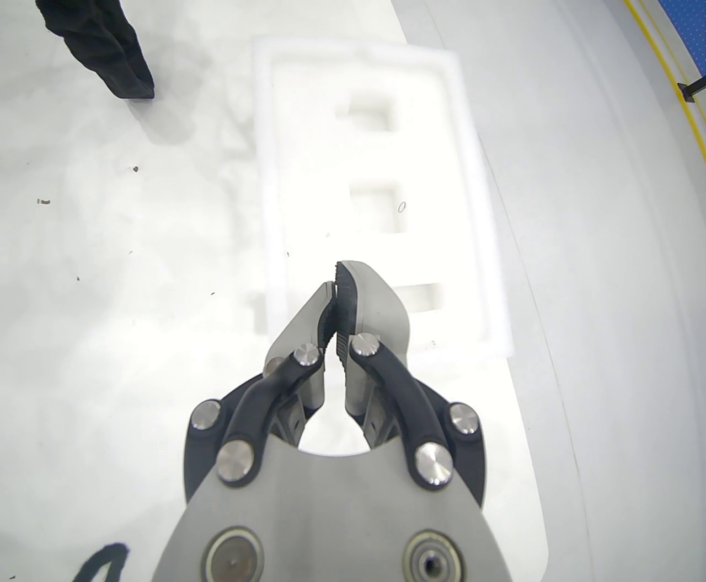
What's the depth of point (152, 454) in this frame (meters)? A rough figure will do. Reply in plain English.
Point (152, 454) sits 0.21 meters from the camera.
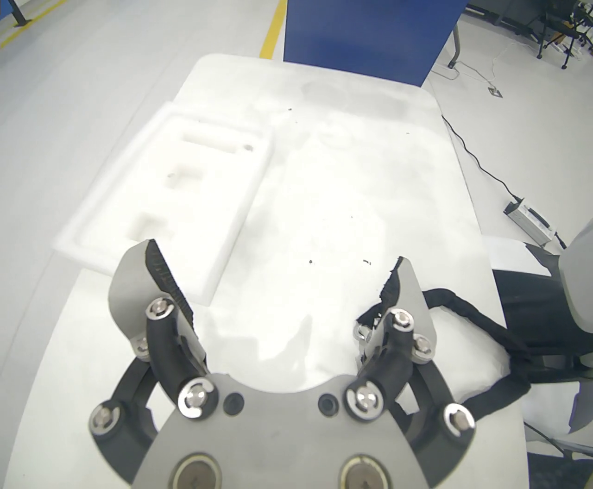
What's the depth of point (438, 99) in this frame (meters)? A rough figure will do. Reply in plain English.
Point (438, 99) sits 1.62 meters from the camera.
